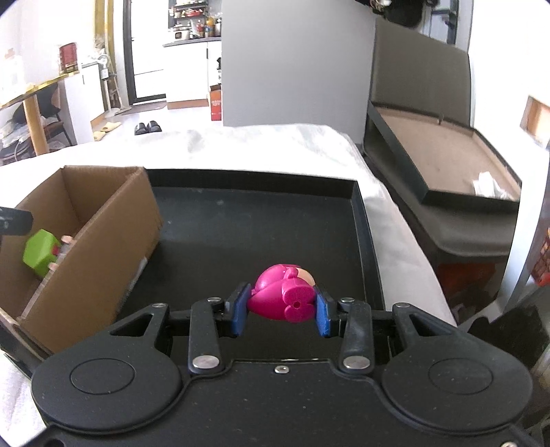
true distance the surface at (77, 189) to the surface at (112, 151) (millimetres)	319
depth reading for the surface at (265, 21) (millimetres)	1027
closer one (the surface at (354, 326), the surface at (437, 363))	surface at (437, 363)
